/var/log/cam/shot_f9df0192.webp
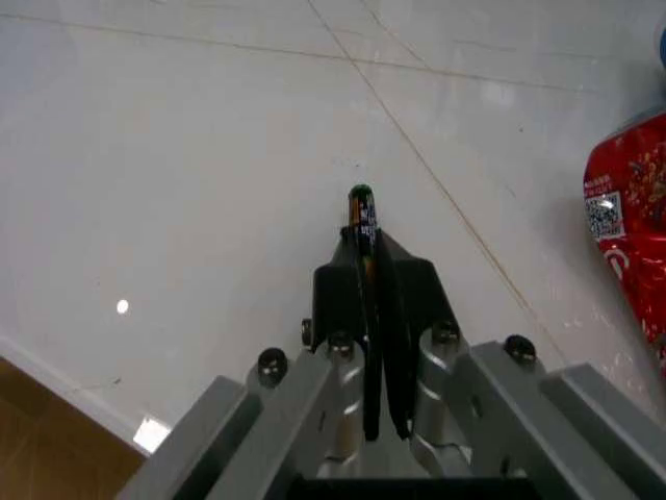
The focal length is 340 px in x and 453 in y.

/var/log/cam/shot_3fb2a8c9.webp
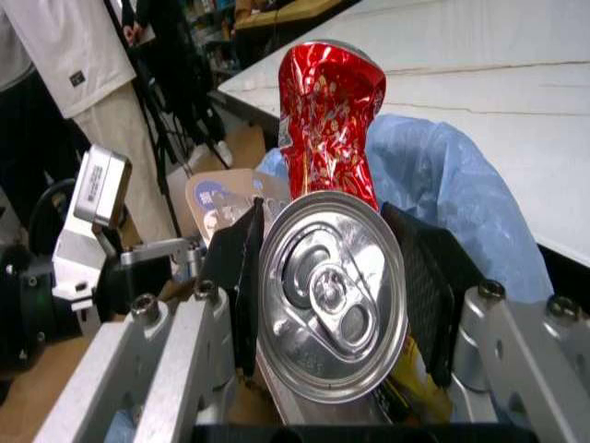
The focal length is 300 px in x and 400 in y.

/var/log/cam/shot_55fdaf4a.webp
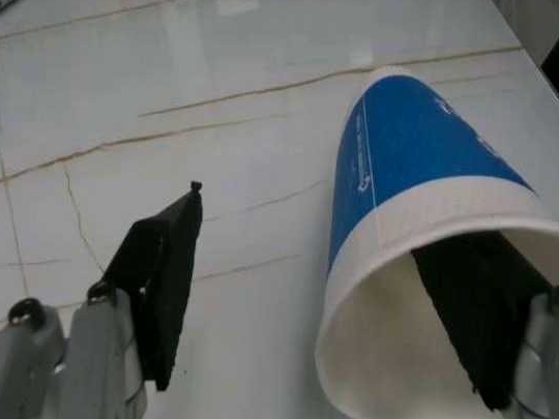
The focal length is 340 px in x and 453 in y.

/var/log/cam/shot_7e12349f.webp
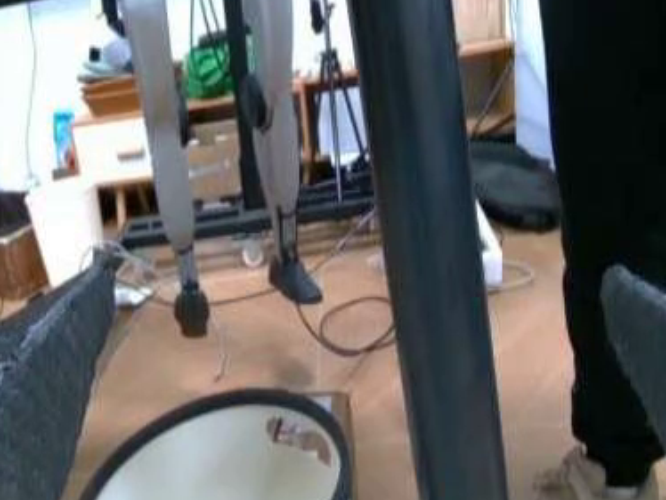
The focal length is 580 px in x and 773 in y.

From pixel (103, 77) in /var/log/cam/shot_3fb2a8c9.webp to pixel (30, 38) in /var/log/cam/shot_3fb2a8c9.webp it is 18.2 cm.
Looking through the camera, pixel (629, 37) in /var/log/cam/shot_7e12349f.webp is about 59.7 cm away.
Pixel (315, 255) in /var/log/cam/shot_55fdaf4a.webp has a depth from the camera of 17.1 cm.
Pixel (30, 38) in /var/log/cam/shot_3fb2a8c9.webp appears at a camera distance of 86.0 cm.
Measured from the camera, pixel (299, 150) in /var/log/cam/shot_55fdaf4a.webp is 21.9 cm away.
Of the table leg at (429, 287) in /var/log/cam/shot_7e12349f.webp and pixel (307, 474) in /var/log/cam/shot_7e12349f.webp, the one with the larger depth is pixel (307, 474) in /var/log/cam/shot_7e12349f.webp.
